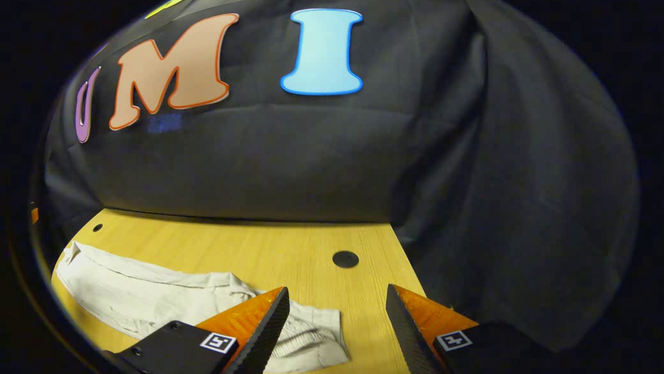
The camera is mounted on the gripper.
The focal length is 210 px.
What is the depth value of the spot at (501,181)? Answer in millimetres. It's about 380 mm away.
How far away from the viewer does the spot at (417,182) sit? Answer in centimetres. Estimated at 50 cm.
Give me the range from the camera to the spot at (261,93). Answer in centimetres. Its depth is about 37 cm.
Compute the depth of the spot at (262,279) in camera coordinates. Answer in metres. Around 0.33 m.
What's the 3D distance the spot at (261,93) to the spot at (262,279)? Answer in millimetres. approx 418 mm
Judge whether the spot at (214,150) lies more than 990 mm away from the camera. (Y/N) N
